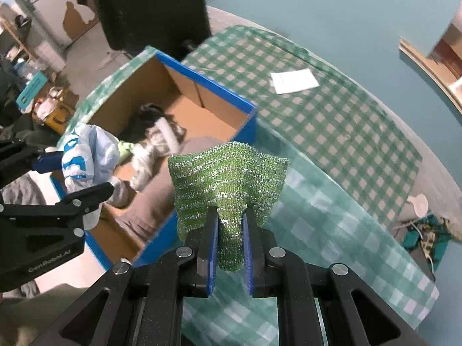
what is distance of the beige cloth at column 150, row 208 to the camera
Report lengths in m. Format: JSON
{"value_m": 0.265}
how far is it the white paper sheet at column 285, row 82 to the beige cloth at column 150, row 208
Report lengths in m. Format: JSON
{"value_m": 0.751}
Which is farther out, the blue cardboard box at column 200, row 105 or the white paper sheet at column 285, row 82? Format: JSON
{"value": "white paper sheet"}
